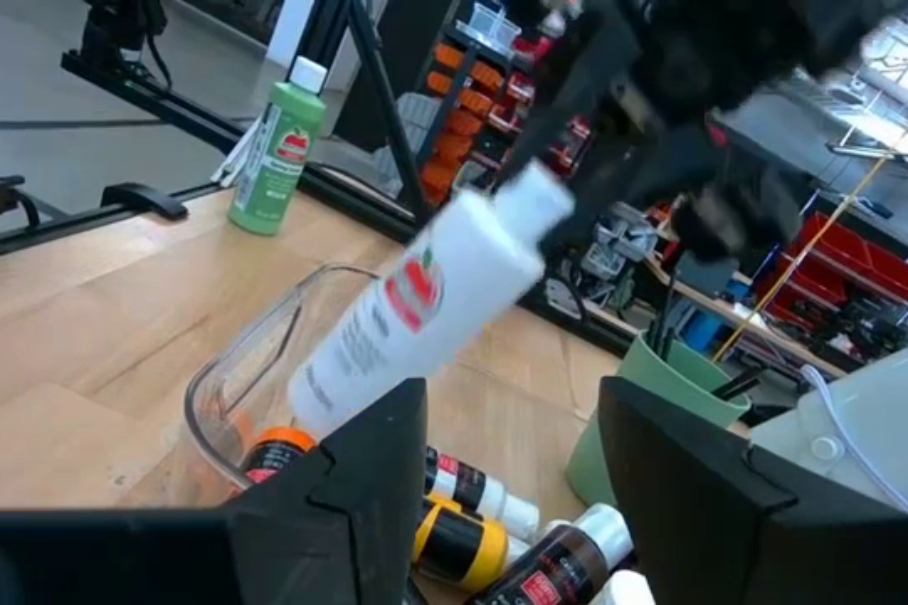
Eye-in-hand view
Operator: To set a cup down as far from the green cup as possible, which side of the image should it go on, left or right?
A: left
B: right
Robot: A
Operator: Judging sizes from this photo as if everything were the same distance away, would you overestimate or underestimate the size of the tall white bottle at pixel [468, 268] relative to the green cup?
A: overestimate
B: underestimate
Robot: A
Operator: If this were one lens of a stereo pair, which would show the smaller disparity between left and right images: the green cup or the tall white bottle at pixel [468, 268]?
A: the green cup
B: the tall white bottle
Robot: A
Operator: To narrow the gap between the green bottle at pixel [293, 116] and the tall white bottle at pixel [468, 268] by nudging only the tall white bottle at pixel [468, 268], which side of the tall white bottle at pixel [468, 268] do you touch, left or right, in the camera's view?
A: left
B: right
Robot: B
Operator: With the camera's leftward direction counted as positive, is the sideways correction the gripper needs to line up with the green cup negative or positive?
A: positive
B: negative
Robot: B
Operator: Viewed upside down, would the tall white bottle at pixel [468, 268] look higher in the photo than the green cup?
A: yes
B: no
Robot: B
